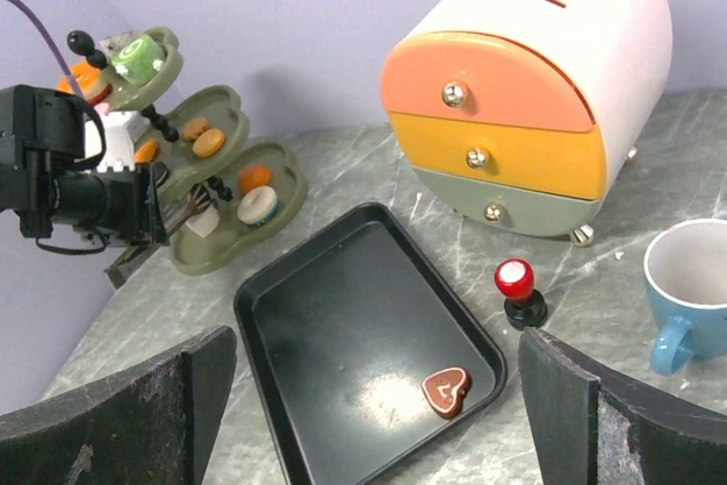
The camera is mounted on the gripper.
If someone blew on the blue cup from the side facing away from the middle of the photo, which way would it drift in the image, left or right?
Left.
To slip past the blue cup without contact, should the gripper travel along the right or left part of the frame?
Left.
